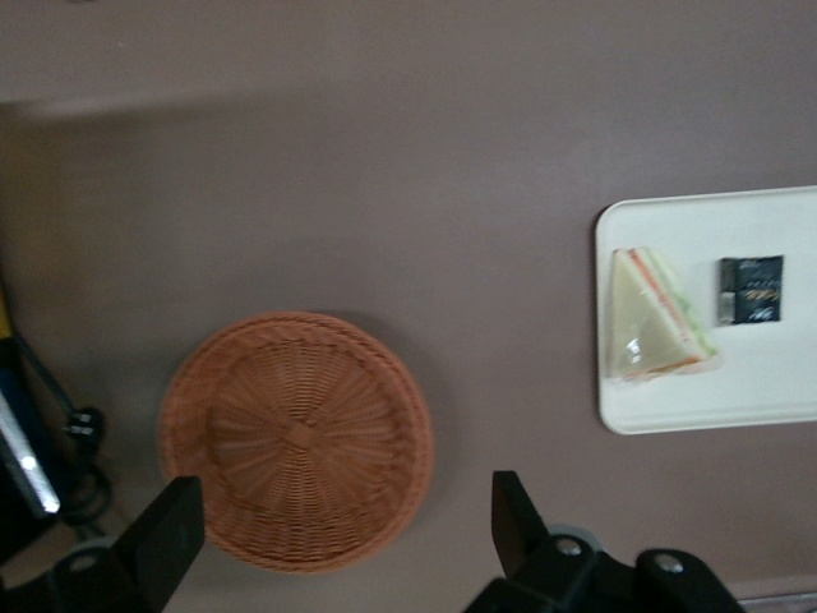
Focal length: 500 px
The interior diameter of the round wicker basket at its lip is 0.273 m.
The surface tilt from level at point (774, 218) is 0 deg.
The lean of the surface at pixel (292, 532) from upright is 49 deg.
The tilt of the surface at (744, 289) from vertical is 82 deg.
